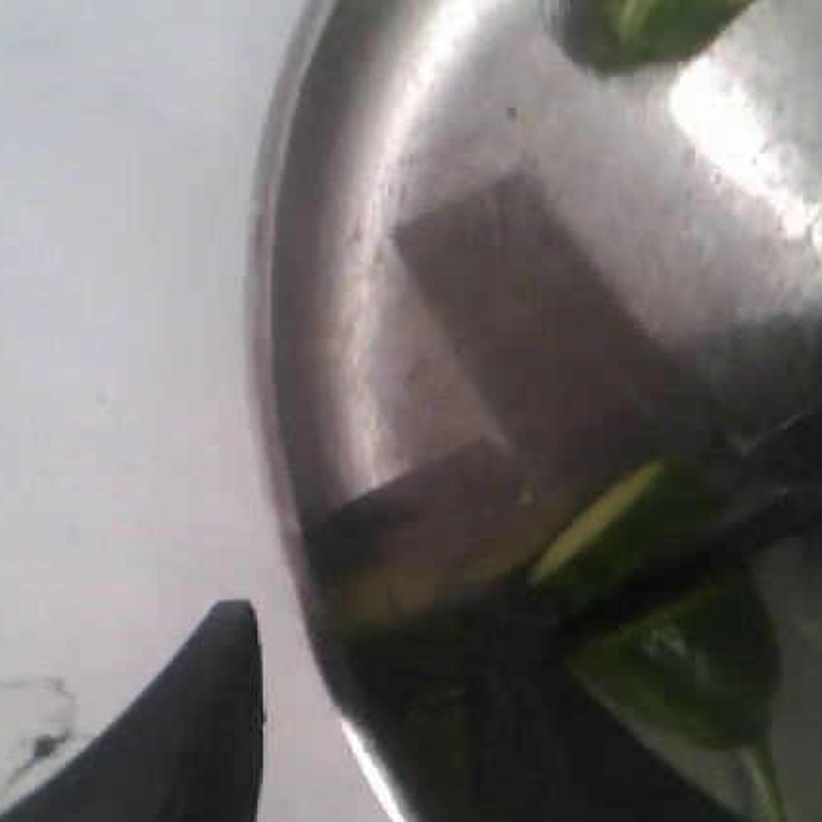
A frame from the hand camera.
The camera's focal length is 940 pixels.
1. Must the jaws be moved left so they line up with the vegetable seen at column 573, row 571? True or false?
false
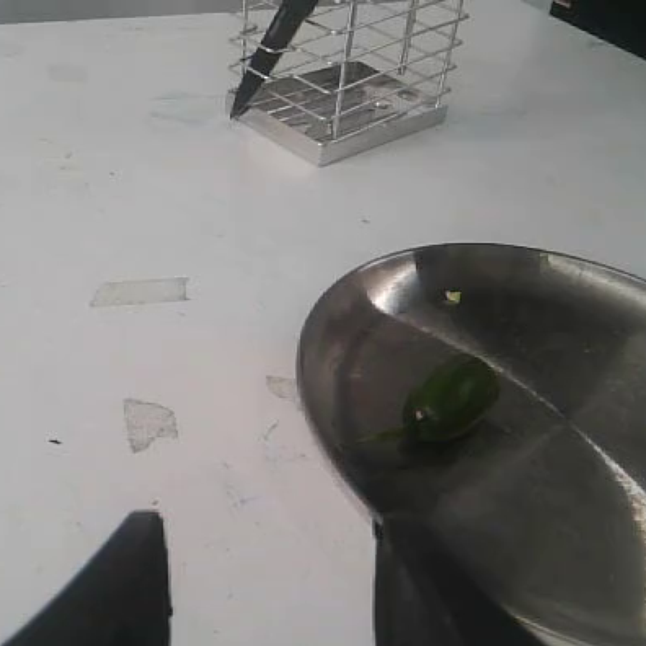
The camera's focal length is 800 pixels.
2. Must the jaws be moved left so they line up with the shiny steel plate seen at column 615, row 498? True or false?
false
